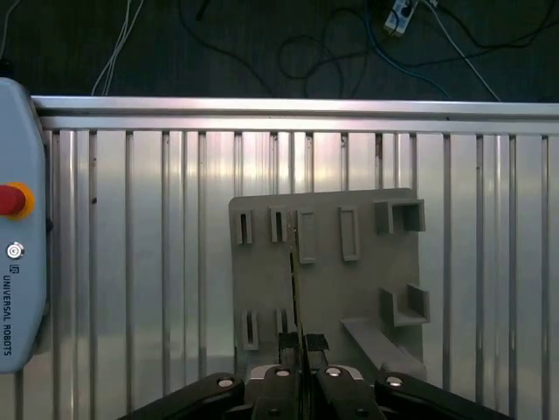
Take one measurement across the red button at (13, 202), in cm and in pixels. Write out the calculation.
Real span: about 2.7 cm
Opposite edges: (13, 186), (13, 214)
Apparent span = 214 - 186 = 28 px
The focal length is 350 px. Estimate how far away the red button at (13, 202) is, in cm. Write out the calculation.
Depth = focal length * real span / apparent span = 350 * 2.7 / 28 = 33.8 cm
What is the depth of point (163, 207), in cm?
38.4
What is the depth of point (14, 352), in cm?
34.0
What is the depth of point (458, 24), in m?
1.263
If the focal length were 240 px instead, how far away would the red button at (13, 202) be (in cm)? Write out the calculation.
Depth = focal length * real span / apparent span = 240 * 2.7 / 28 = 23.1 cm
